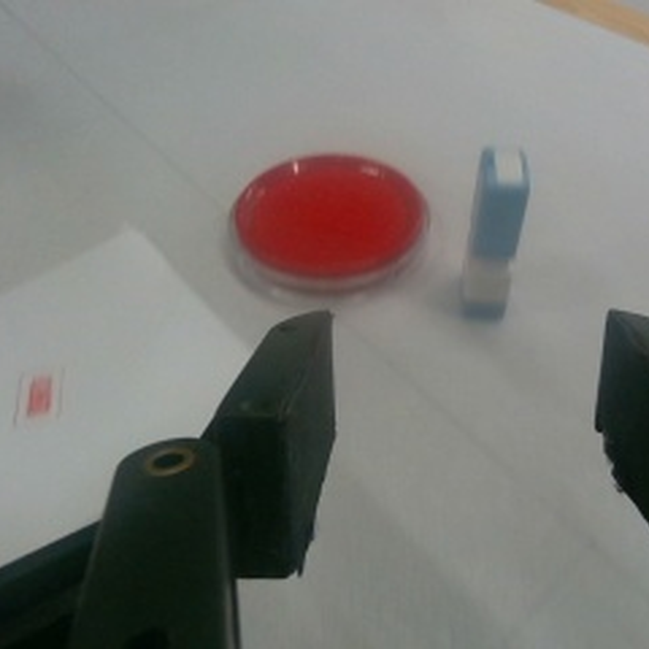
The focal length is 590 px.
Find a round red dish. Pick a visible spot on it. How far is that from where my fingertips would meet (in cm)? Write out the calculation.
Where the fingertips would meet: at (461, 368), depth ≈ 11.2 cm
Round red dish: at (331, 214), depth ≈ 23.7 cm
Forward = object depth - fingertip depth = 23.7 - 11.2 = 12.5 cm
Right of the fingertips ≈ -4.2 cm
Down from the fingertips ≈ -5.3 cm
Straight-line distance = √(forward² + right² + down²) = √(12.5² + (-4.2)² + (-5.3)²) = 14.2 cm
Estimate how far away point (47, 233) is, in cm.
24.2
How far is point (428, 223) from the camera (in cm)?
23.4
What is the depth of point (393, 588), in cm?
15.6
